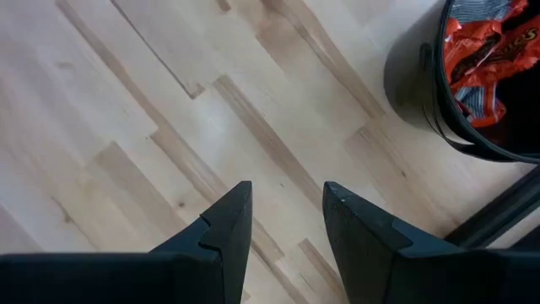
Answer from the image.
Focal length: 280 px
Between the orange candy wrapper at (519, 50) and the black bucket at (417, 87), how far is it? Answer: 10.1 centimeters
